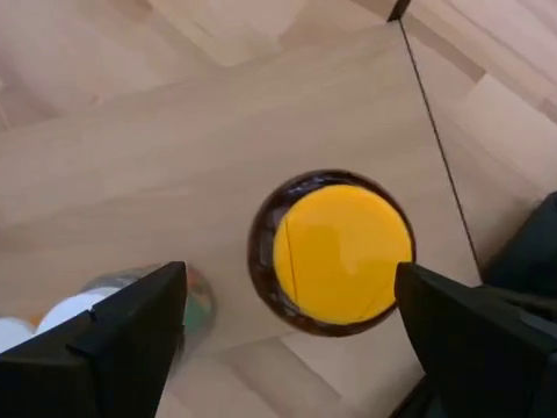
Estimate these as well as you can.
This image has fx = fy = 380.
To be level with the white bottle cap at [2, 332], the gripper must still advance 6.8 cm.
To center the white bottle cap at [2, 332] on the tool axis, the gripper moves 14.8 cm left and 7.5 cm down.
